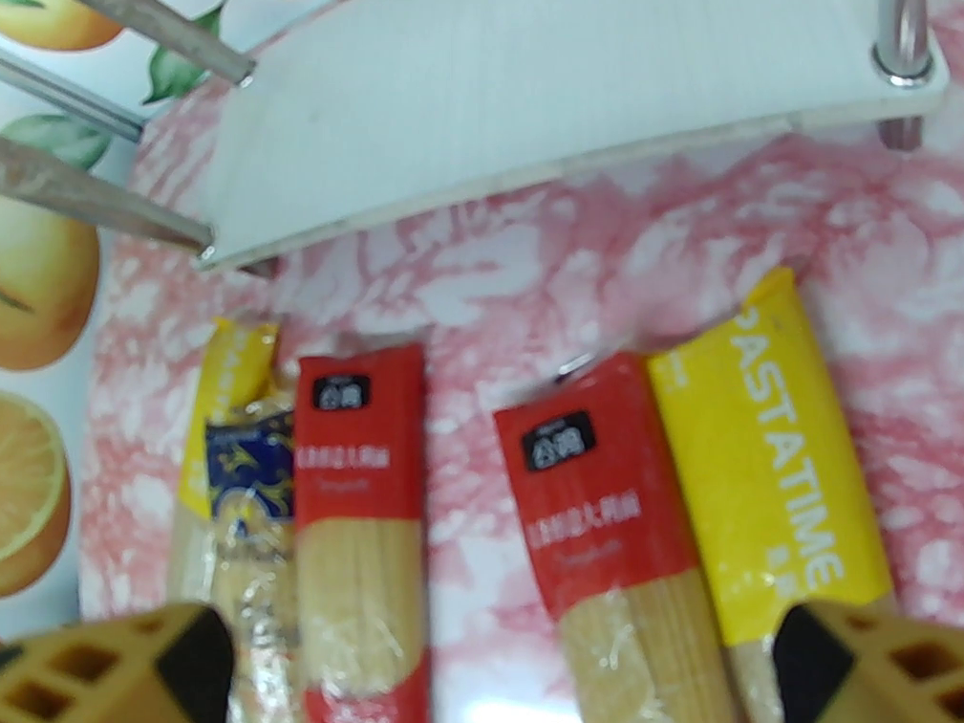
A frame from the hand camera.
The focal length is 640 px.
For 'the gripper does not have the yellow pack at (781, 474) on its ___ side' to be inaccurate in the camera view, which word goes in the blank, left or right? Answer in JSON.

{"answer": "right"}

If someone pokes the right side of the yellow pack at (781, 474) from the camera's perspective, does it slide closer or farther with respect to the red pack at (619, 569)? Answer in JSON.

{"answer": "closer"}

